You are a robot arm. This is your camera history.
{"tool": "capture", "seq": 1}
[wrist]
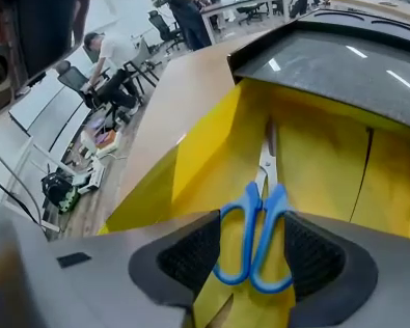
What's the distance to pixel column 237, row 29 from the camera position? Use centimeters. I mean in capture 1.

269

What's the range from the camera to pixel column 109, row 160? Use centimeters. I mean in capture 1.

167

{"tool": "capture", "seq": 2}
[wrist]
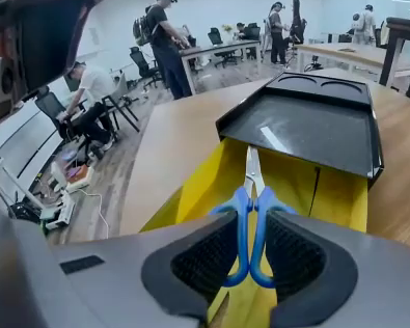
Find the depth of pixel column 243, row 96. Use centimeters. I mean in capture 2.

42

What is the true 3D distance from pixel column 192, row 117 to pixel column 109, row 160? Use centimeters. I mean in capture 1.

177

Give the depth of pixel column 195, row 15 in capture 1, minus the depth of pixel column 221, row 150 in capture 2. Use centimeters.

124

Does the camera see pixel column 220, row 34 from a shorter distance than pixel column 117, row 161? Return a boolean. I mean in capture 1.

false

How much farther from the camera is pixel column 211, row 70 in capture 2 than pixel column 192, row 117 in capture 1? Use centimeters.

332

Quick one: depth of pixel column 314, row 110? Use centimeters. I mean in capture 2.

19

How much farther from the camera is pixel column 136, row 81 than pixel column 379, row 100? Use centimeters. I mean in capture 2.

391

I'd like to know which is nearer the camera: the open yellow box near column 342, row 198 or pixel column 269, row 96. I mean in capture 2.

open yellow box near column 342, row 198

